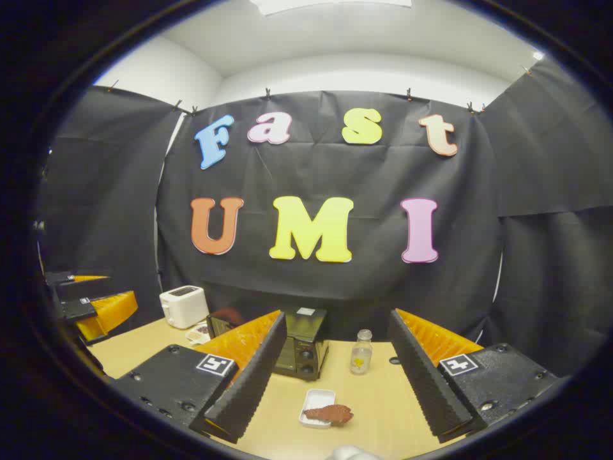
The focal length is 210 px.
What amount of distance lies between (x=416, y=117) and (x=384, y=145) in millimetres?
295

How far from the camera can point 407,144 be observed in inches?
30.47

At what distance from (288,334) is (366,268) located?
1.461 feet

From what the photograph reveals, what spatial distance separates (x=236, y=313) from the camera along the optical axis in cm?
56.4

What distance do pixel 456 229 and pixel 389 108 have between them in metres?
0.757

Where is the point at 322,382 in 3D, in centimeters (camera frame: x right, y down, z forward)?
(2.5, 50.6, 43.7)

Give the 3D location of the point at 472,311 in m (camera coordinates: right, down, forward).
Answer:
(0.746, 0.427, 0.628)

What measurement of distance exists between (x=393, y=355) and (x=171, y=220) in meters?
1.278

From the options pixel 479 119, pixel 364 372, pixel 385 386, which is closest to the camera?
pixel 385 386

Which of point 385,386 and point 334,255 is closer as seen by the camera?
point 385,386

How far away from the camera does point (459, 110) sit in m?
0.702

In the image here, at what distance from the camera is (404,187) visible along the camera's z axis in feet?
2.513

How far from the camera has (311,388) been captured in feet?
1.334

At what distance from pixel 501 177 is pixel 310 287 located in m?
1.061

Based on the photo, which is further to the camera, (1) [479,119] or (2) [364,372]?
(1) [479,119]

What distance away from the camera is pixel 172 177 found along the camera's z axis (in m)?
0.973

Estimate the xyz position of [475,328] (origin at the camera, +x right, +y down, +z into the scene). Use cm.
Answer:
(79.2, 54.0, 60.9)

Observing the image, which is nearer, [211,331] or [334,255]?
[211,331]

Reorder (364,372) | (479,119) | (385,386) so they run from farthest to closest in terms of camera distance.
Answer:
(479,119), (364,372), (385,386)

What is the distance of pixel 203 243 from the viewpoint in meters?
0.918

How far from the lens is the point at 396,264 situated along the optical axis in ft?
2.436

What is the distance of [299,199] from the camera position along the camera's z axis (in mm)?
865

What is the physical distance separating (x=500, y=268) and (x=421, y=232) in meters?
0.474
